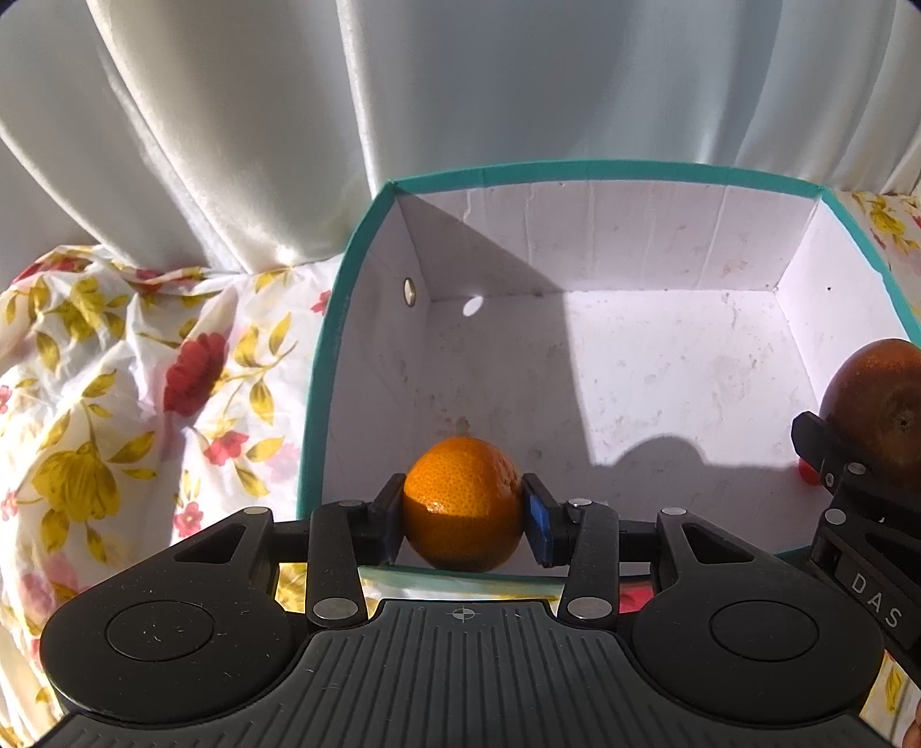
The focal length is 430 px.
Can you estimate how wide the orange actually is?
3.5 cm
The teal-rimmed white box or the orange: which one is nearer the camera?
The orange is closest.
